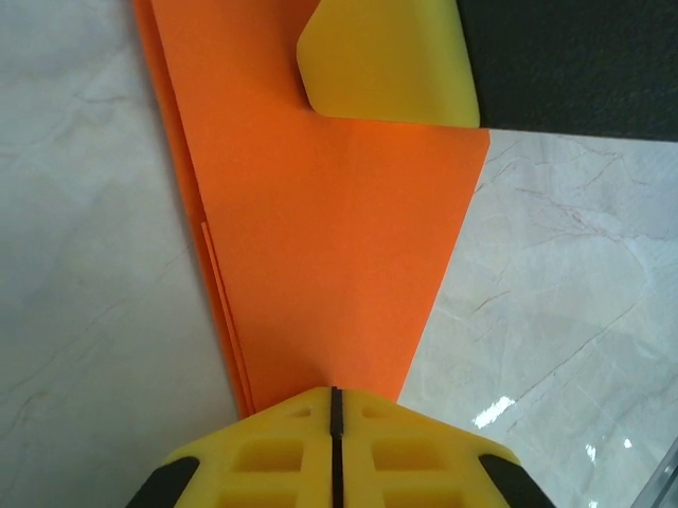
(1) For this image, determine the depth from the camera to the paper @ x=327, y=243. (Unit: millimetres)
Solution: 94 millimetres.
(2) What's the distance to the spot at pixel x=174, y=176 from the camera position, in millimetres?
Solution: 76 millimetres.
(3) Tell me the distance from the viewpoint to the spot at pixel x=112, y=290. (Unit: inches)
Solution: 2.8 inches.
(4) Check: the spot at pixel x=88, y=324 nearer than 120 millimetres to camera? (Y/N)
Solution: Y.
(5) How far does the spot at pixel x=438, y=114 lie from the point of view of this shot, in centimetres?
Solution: 6.1 centimetres.
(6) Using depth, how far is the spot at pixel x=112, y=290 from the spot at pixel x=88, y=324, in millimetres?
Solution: 7 millimetres.
